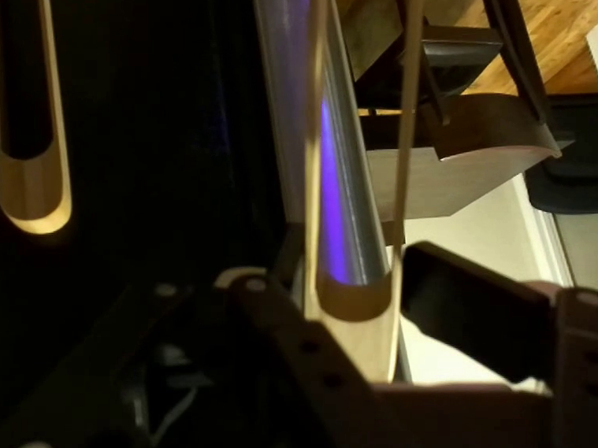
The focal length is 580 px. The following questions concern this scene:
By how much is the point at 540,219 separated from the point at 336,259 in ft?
10.654

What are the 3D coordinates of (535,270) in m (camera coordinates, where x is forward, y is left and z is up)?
(3.202, -1.252, -0.246)

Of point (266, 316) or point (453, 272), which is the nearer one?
point (266, 316)

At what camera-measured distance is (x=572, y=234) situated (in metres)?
3.186

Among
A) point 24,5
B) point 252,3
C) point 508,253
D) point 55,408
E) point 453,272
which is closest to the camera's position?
point 55,408

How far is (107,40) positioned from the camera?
262mm

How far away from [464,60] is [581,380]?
2.114 m

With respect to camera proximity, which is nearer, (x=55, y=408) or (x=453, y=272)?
(x=55, y=408)

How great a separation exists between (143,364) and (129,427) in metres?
0.011

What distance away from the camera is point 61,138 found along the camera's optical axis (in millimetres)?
215

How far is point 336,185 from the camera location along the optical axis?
0.831 feet

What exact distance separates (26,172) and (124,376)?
14.5 cm

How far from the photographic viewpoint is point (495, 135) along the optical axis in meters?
1.745

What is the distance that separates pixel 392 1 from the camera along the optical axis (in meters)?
2.474

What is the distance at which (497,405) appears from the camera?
96 millimetres

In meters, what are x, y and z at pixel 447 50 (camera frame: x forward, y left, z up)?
(1.992, -0.497, 0.588)

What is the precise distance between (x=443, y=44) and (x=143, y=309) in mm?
2040

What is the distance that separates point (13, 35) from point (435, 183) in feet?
6.159

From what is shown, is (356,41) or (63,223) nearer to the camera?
(63,223)

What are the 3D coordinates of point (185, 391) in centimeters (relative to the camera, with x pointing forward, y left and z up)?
(11.8, 2.3, -3.5)

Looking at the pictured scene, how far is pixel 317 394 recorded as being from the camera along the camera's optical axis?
85mm

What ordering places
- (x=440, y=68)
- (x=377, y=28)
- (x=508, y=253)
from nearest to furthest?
(x=440, y=68), (x=377, y=28), (x=508, y=253)

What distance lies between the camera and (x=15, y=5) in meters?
0.245
